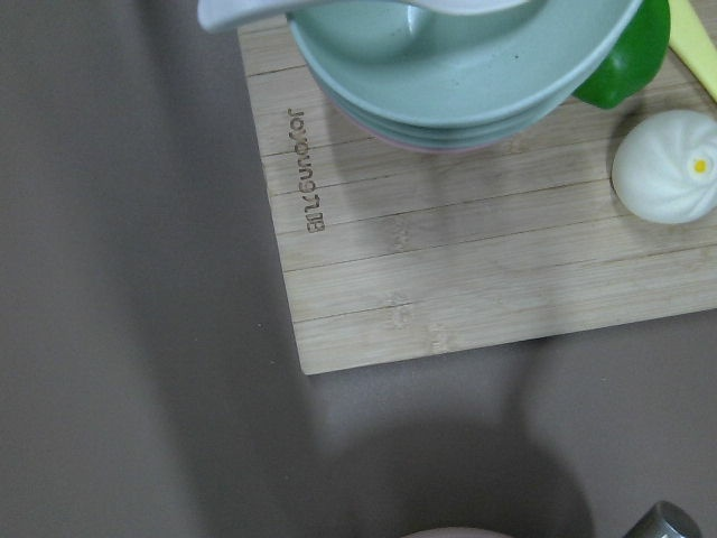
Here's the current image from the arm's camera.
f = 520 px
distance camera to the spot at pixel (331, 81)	0.193 metres
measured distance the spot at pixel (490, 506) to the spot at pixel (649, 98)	0.267 metres
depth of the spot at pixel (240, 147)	0.312 metres
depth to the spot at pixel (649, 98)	0.290 metres
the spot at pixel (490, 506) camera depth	0.338 metres
